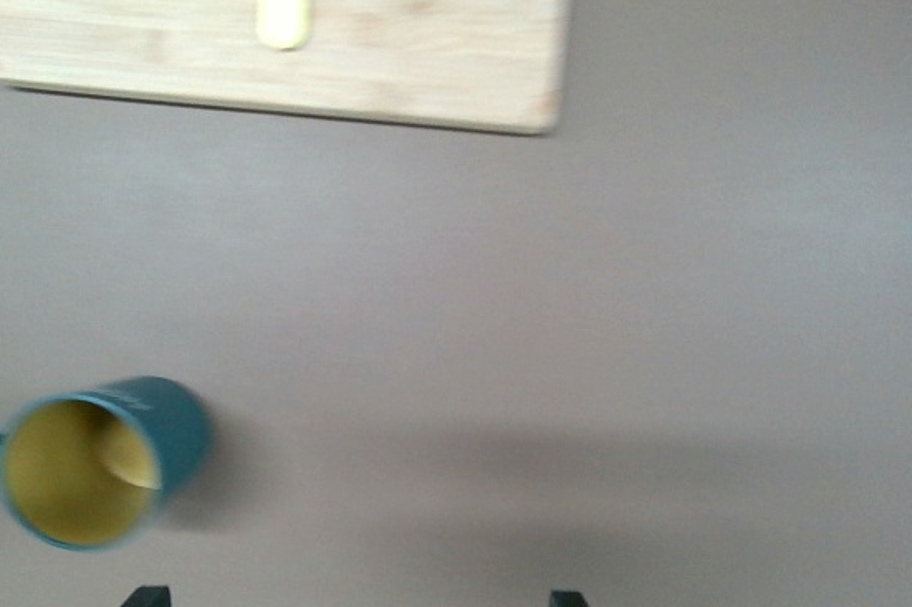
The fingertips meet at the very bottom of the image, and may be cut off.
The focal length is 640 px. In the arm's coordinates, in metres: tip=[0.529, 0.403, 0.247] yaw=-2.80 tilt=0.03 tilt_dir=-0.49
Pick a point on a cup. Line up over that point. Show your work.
Cup: pixel (86, 463)
Spot straight below the gripper: (397, 428)
Gap right in the image ≈ -0.187 m
Gap up in the image ≈ -0.014 m
Image right, in the arm's axes = (cos(yaw), sin(yaw)) = (cos(-2.80), sin(-2.80)) = (-0.942, -0.335)
Image up, in the arm's axes = (-sin(yaw), cos(yaw)) = (0.335, -0.942)
Move = gap right × image right + gap up × image up = -0.187 × (-0.942, -0.335) + (-0.014) × (0.335, -0.942) = (0.171, 0.076) m
Target = tip + move = (0.529, 0.403) + (0.171, 0.076) = (0.700, 0.479) m
Length of the move = √(0.171² + 0.076²) = 0.187 m
Already lined up (within 0.02 m)? 0.187 ≥ 0.02, so no
